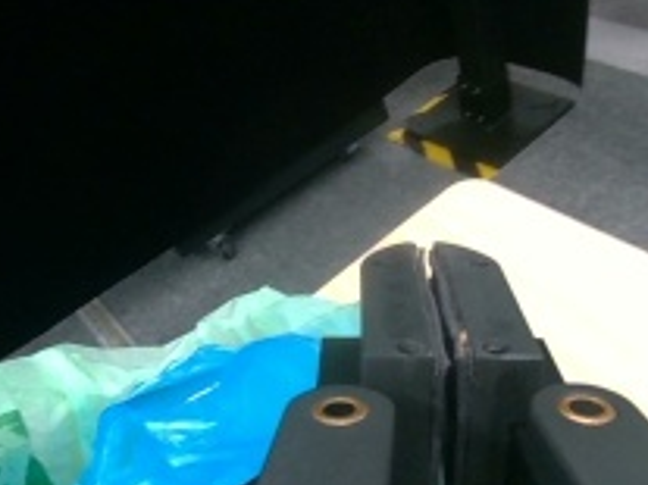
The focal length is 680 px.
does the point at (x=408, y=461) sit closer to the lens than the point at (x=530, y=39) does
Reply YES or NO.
YES
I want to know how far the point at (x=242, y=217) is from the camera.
About 1487 mm
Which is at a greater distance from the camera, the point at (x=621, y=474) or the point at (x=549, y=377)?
The point at (x=549, y=377)
